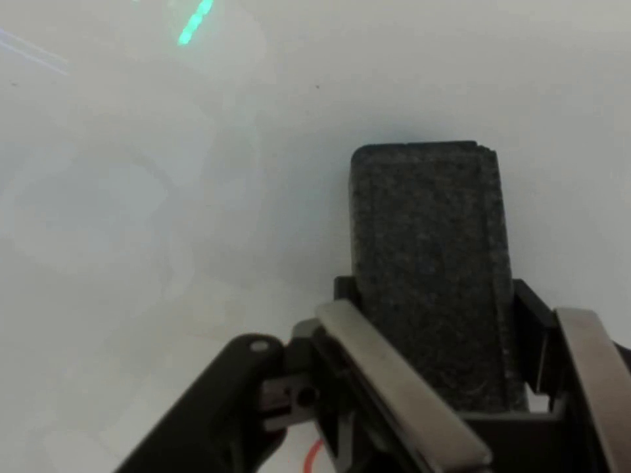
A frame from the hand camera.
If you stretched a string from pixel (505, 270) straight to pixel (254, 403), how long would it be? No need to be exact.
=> 3 inches
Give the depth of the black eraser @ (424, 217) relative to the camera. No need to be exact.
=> 6 inches
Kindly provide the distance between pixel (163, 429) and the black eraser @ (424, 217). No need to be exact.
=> 4 inches
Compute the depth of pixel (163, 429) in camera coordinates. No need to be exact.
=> 3 inches
